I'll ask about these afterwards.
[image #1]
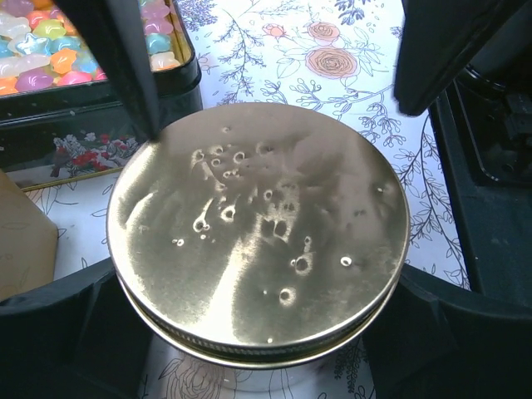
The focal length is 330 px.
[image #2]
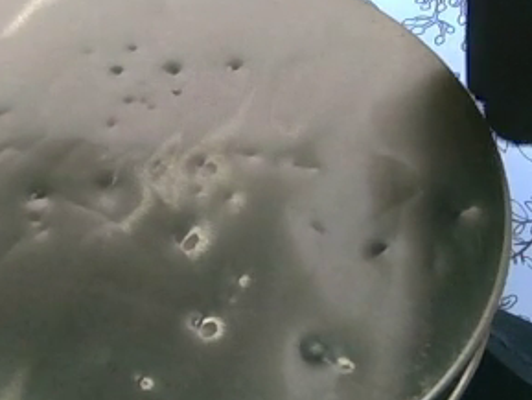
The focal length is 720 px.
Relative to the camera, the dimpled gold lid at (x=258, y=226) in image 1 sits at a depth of 8 centimetres.
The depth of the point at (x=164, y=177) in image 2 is 9 centimetres.
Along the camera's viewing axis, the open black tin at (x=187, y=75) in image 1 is 14 centimetres out.
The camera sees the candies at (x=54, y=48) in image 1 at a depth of 22 centimetres.
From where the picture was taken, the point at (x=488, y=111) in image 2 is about 10 centimetres away.
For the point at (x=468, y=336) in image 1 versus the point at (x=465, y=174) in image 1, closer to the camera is the point at (x=468, y=336) in image 1.
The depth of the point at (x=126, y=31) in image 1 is 7 centimetres.
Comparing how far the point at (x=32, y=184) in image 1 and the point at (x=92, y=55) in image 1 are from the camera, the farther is the point at (x=32, y=184) in image 1.
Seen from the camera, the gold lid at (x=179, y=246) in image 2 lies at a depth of 8 centimetres.
